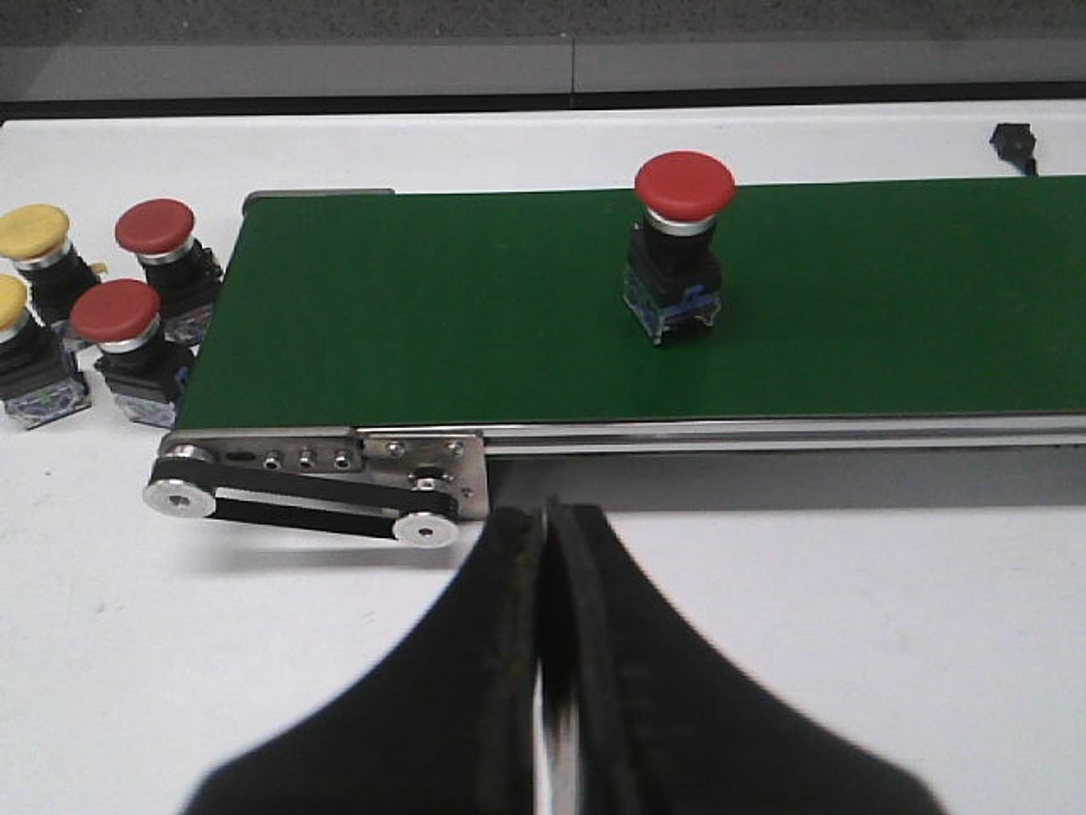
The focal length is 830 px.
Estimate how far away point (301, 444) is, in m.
0.342
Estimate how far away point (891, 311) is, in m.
0.376
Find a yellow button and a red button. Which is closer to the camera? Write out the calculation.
Yellow button: at (31, 230), depth: about 41.5 cm
Red button: at (684, 185), depth: about 31.6 cm
Comparison: 31.6 < 41.5
Answer: red button
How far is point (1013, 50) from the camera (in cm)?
57.2
